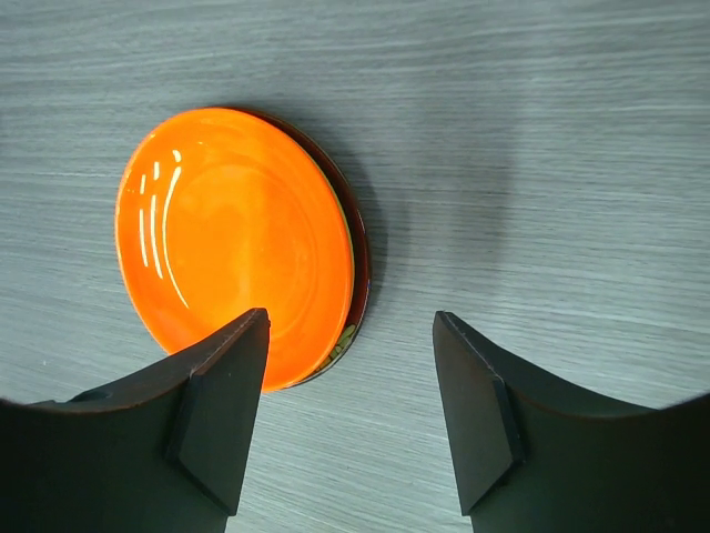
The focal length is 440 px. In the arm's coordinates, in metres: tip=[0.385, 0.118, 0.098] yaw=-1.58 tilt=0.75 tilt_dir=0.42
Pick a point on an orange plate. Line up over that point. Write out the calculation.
Orange plate: pixel (230, 224)
Spot straight below the gripper: (409, 271)
Gap right in the picture ≈ -0.097 m
Gap up in the picture ≈ 0.021 m
Picture right, in the arm's axes = (cos(yaw), sin(yaw)) = (cos(-1.58), sin(-1.58)) = (-0.009, -1.000)
Picture up, in the arm's axes = (-sin(yaw), cos(yaw)) = (1.000, -0.009)
Move = gap right × picture right + gap up × picture up = -0.097 × (-0.009, -1.000) + 0.021 × (1.000, -0.009) = (0.022, 0.097) m
Target = tip + move = (0.385, 0.118) + (0.022, 0.097) = (0.407, 0.215) m
Distance to move = √(0.022² + 0.097²) = 0.099 m
Lined up before the move (within 0.02 m)? 0.099 ≥ 0.02, so no
